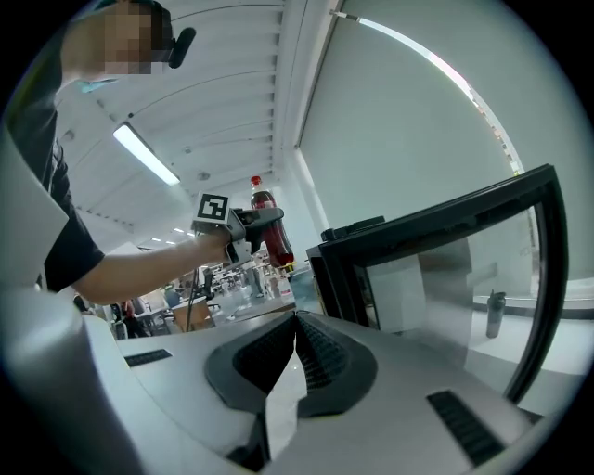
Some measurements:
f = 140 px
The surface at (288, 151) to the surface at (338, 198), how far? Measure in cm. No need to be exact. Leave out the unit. 126
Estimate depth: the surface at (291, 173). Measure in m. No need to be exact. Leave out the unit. 2.03
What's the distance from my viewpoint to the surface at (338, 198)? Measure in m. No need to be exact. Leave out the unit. 1.49
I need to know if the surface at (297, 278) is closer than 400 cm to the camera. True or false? true
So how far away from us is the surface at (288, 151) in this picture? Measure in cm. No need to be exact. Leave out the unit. 204
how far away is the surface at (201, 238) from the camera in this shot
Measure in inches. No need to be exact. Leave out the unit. 10
